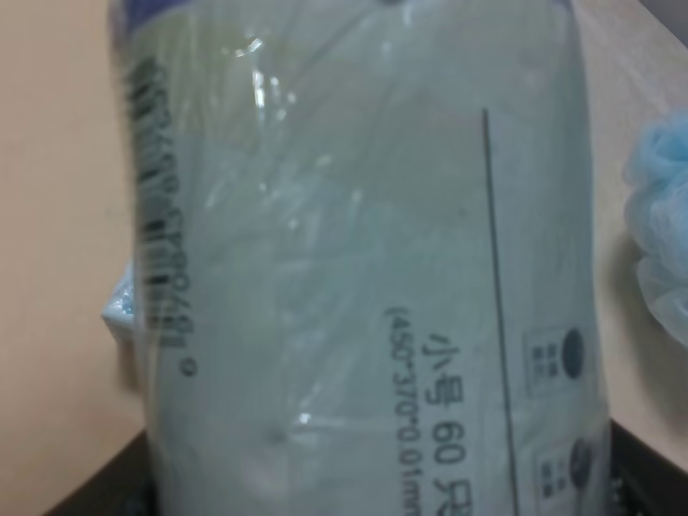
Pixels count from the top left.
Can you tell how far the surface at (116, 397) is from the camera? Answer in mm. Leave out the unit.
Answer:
333
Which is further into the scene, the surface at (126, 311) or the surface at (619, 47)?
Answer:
surface at (619, 47)
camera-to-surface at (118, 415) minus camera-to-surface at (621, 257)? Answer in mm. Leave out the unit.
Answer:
-67
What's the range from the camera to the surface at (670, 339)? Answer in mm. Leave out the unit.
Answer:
395
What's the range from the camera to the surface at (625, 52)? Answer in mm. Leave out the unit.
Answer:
467
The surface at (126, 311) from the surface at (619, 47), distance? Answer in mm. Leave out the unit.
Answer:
379
